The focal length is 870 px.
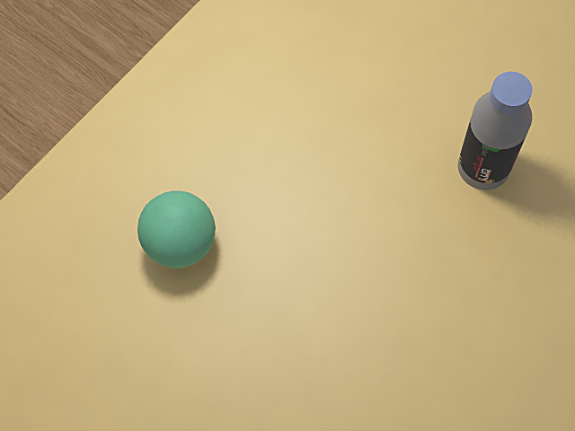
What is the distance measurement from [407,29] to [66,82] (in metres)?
0.987

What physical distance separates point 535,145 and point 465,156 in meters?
0.085

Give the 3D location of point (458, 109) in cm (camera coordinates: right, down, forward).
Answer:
(16.0, -9.9, 81.2)

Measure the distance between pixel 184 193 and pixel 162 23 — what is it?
1047 mm

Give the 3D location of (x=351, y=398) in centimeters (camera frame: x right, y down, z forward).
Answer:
(5.3, 15.1, 71.7)

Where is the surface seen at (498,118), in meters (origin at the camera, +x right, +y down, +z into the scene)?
(0.164, -0.075, 0.676)

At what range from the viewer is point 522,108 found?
662 mm

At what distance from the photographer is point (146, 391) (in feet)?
2.390

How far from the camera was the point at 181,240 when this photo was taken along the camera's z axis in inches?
28.14

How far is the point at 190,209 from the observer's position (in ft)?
2.365

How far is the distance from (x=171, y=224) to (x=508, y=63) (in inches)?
14.16

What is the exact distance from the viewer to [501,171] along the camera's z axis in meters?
0.747

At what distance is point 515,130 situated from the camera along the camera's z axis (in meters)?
0.683

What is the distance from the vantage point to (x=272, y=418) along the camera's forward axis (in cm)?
71.4

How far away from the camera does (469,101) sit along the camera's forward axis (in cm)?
81.4

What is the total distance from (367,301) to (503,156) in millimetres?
167

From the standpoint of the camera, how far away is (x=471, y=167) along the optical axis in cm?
75.3

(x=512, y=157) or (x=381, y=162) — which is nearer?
(x=512, y=157)

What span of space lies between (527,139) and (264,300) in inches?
11.12
